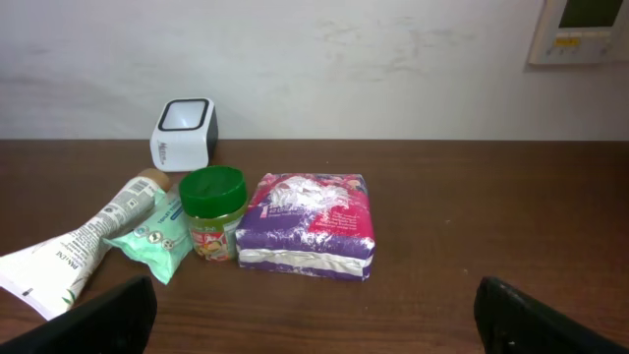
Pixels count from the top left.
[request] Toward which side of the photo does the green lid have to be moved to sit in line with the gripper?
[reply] right
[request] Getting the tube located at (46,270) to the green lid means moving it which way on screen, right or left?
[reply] right
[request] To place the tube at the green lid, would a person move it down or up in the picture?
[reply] up
